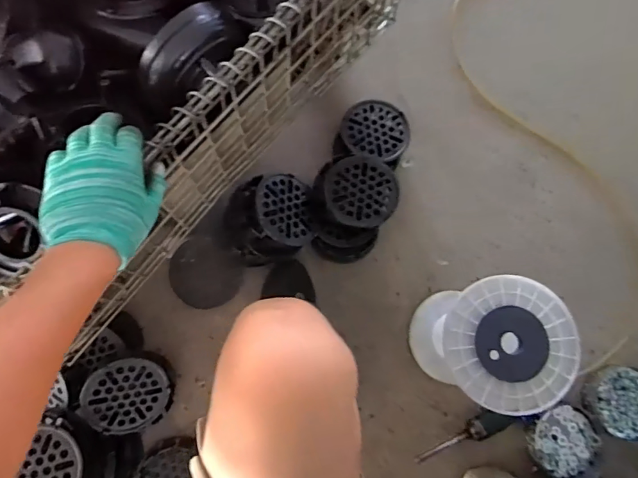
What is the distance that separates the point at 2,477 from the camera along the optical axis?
297mm

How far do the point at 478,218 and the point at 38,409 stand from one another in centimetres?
80.4

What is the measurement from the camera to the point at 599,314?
0.872 metres

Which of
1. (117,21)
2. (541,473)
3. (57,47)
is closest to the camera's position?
(57,47)

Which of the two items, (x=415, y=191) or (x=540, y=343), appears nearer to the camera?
(x=540, y=343)

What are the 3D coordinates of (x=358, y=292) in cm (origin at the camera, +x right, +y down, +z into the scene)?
(7.5, 10.3, 86.2)

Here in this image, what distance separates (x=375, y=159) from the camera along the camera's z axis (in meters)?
0.825

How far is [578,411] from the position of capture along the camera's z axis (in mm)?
842

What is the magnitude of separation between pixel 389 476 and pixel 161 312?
0.497 metres

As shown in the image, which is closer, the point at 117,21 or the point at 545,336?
the point at 117,21

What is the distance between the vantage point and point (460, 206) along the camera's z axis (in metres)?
0.913

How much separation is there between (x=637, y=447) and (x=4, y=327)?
995 mm

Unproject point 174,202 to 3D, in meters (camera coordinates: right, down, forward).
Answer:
(-0.194, -0.050, 0.588)

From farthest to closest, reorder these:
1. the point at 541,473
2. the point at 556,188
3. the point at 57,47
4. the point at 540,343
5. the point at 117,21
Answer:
the point at 556,188, the point at 541,473, the point at 540,343, the point at 117,21, the point at 57,47

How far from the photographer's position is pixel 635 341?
2.765 ft

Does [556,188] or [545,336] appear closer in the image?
[545,336]

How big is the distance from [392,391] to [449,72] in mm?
632

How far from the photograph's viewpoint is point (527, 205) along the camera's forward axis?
2.974 feet

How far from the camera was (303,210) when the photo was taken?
79.2cm

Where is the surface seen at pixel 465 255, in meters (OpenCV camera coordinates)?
(0.289, 0.034, 0.903)

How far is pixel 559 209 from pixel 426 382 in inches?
17.11

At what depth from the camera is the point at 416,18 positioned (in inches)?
40.21

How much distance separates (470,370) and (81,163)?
56.3 centimetres
